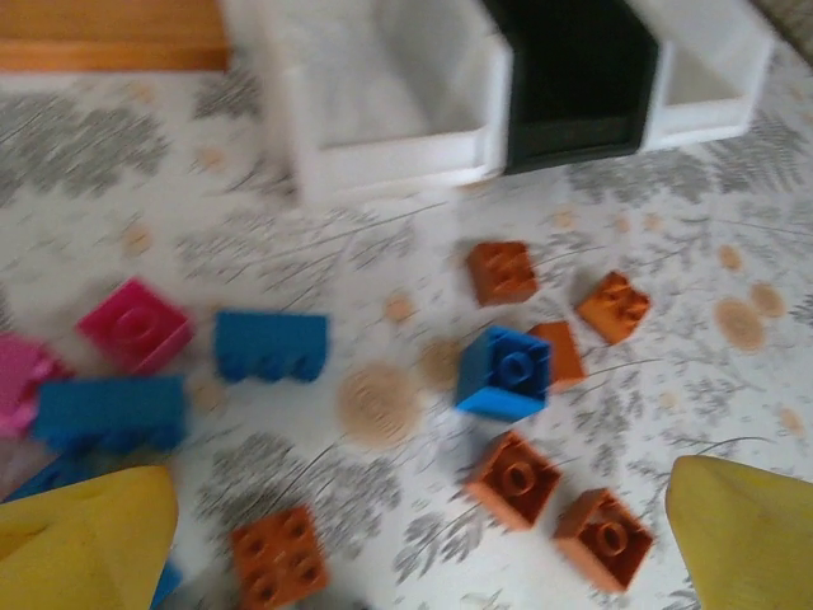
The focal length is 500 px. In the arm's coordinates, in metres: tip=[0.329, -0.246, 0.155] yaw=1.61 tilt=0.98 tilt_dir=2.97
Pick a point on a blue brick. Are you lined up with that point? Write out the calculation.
Blue brick: pixel (117, 416)
Where the gripper would land if lowered vertically: (324, 534)
Gap right in the picture ≈ -0.083 m
Gap up in the picture ≈ 0.036 m
Picture right, in the arm's axes = (cos(yaw), sin(yaw)) = (cos(1.61), sin(1.61)) = (-0.039, 0.999)
Picture up, in the arm's axes = (-sin(yaw), cos(yaw)) = (-0.999, -0.039)
Move = gap right × picture right + gap up × picture up = -0.083 × (-0.039, 0.999) + 0.036 × (-0.999, -0.039) = (-0.033, -0.084) m
Goal = tip + move = (0.329, -0.246) + (-0.033, -0.084) = (0.296, -0.330) m
Length of the move = √((-0.033)² + (-0.084)²) = 0.090 m
Lined up (within 0.02 m)? 0.090 ≥ 0.02, so no
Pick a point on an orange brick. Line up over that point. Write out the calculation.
Orange brick: pixel (281, 566)
Where the gripper would land if lowered vertically: (324, 534)
Gap right in the picture ≈ -0.018 m
Gap up in the picture ≈ -0.012 m
Picture right, in the arm's axes = (cos(yaw), sin(yaw)) = (cos(1.61), sin(1.61)) = (-0.039, 0.999)
Picture up, in the arm's axes = (-sin(yaw), cos(yaw)) = (-0.999, -0.039)
Move = gap right × picture right + gap up × picture up = -0.018 × (-0.039, 0.999) + (-0.012) × (-0.999, -0.039) = (0.013, -0.018) m
Goal = tip + move = (0.329, -0.246) + (0.013, -0.018) = (0.342, -0.264) m
Length of the move = √(0.013² + (-0.018)²) = 0.022 m
Lined up before moving (within 0.02 m)? 0.022 ≥ 0.02, so no
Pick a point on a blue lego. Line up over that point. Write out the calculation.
Blue lego: pixel (503, 380)
Where the gripper would land if lowered vertically: (324, 534)
Gap right in the picture ≈ 0.072 m
Gap up in the picture ≈ 0.063 m
Picture right, in the arm's axes = (cos(yaw), sin(yaw)) = (cos(1.61), sin(1.61)) = (-0.039, 0.999)
Picture up, in the arm's axes = (-sin(yaw), cos(yaw)) = (-0.999, -0.039)
Move = gap right × picture right + gap up × picture up = 0.072 × (-0.039, 0.999) + 0.063 × (-0.999, -0.039) = (-0.066, 0.069) m
Goal = tip + move = (0.329, -0.246) + (-0.066, 0.069) = (0.263, -0.177) m
Length of the move = √((-0.066)² + 0.069²) = 0.095 m
Lined up before moving (within 0.02 m)? 0.095 ≥ 0.02, so no
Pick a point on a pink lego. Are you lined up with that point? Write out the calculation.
Pink lego: pixel (134, 327)
Where the gripper would land if lowered vertically: (324, 534)
Gap right in the picture ≈ -0.088 m
Gap up in the picture ≈ 0.076 m
Picture right, in the arm's axes = (cos(yaw), sin(yaw)) = (cos(1.61), sin(1.61)) = (-0.039, 0.999)
Picture up, in the arm's axes = (-sin(yaw), cos(yaw)) = (-0.999, -0.039)
Move = gap right × picture right + gap up × picture up = -0.088 × (-0.039, 0.999) + 0.076 × (-0.999, -0.039) = (-0.072, -0.091) m
Goal = tip + move = (0.329, -0.246) + (-0.072, -0.091) = (0.257, -0.337) m
Length of the move = √((-0.072)² + (-0.091)²) = 0.116 m
Lined up (within 0.02 m)? 0.116 ≥ 0.02, so no
